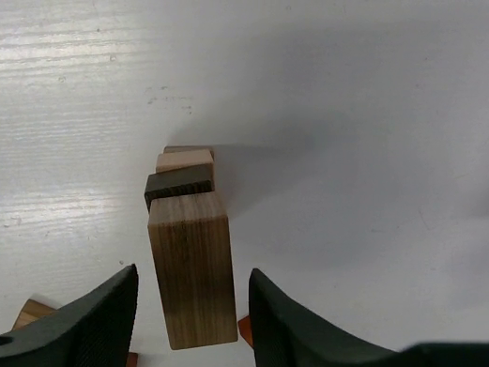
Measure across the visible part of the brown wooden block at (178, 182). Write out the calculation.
Real size ≈ 3.1 cm
Opposite edges: (145, 193), (211, 173)
Apparent size = √((211 - 145)² + (193 - 173)²) = 69 px
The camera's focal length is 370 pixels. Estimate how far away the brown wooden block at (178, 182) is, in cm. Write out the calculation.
Depth = focal length · real size / apparent size = 370 · 3.1 / 69 = 16.6 cm
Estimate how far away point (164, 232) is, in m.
0.136
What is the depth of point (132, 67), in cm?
20.6
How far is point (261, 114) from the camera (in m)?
0.221
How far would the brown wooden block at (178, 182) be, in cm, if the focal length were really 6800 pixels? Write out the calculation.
Depth = focal length · real size / apparent size = 6800 · 3.1 / 69 = 305.5 cm
